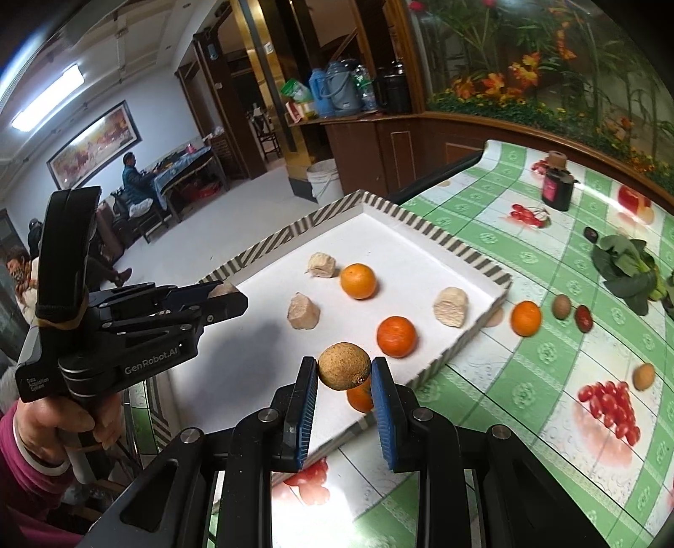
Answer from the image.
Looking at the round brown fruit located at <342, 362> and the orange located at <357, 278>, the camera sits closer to the round brown fruit.
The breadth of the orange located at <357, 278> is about 0.032m.
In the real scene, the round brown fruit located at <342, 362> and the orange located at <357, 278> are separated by 0.132m, point to point.
